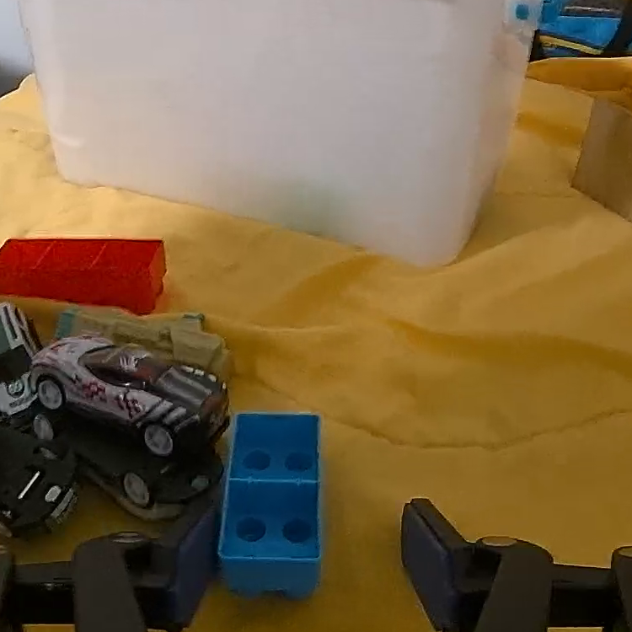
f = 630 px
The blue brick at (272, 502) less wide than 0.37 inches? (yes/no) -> No.
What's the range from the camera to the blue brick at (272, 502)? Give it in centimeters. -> 13.9 centimeters.
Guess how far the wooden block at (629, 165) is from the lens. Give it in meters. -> 0.310 meters.
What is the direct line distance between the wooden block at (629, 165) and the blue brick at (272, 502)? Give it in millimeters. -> 290 millimeters.
